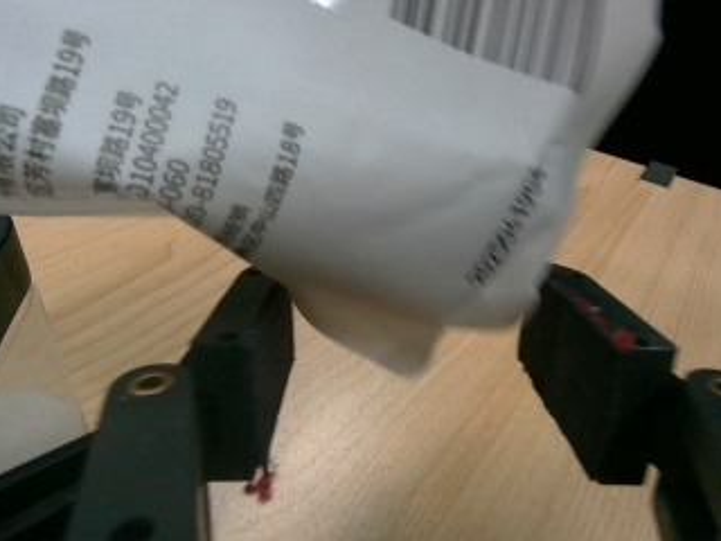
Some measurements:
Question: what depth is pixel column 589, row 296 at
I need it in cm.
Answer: 7.6cm

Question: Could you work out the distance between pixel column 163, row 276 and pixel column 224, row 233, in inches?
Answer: 6.7in

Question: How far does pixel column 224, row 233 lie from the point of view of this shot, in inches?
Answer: 2.6in

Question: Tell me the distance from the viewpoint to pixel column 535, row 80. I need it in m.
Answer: 0.060m

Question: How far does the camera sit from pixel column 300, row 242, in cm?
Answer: 6.9cm

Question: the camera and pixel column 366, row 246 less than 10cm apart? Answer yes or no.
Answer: Yes

